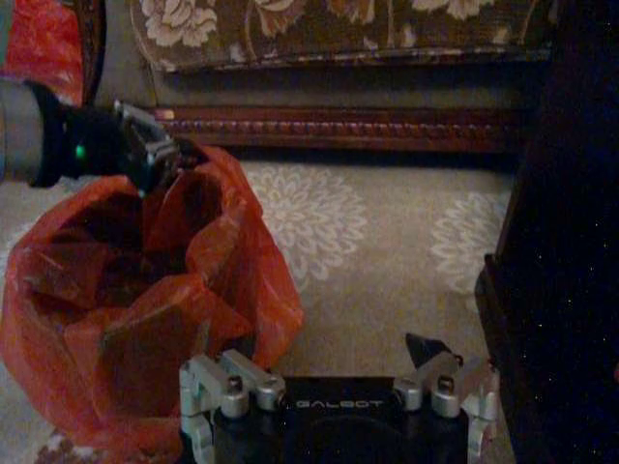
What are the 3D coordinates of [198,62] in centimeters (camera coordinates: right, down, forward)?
(-28.0, -32.4, 77.1)

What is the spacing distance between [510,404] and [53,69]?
134.0cm

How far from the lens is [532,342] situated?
0.446 meters

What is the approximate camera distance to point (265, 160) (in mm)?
1043

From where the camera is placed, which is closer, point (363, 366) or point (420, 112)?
point (363, 366)

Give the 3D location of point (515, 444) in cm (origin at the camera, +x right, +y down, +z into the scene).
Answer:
(28.3, 21.6, 43.3)

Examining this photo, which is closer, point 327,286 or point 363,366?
point 363,366

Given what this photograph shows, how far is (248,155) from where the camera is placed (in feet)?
3.521

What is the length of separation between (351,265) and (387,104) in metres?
0.355

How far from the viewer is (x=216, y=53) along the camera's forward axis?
75.4 cm

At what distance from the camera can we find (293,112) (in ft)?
2.886

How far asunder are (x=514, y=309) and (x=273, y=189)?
0.642 metres

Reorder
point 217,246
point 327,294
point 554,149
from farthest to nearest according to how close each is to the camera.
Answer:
1. point 327,294
2. point 554,149
3. point 217,246

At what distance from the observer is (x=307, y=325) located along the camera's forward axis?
60.1 cm

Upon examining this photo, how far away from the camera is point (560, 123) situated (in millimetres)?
406

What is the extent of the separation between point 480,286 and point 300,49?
21.32 inches

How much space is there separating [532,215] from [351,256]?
1.160ft

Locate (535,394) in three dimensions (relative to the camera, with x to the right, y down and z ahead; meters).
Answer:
(0.294, 0.155, 0.410)

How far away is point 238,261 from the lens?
32.5cm

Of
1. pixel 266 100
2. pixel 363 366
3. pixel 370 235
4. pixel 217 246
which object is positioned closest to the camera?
pixel 217 246

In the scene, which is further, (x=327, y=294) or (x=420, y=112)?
(x=420, y=112)

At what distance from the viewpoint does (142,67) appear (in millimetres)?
876

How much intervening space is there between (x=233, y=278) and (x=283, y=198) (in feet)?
1.931
